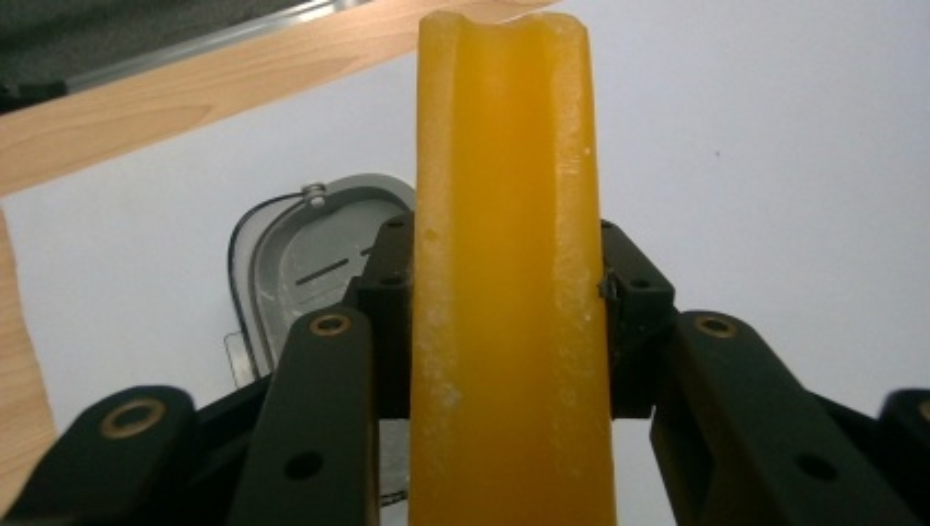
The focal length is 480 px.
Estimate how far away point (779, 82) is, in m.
0.288
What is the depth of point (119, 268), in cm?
22.4
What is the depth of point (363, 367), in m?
0.067
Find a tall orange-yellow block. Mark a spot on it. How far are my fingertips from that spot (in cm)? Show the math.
Where the fingertips would meet: at (486, 242), depth ≈ 10.8 cm
Tall orange-yellow block: at (512, 465), depth ≈ 7.5 cm
Forward = object depth − fingertip depth = 7.5 − 10.8 = -3.3 cm
Right of the fingertips ≈ 0.3 cm
Down from the fingertips ≈ 3.6 cm
Total distance = √(forward² + right² + down²) = √((-3.3)² + 0.3² + 3.6²) = 4.9 cm
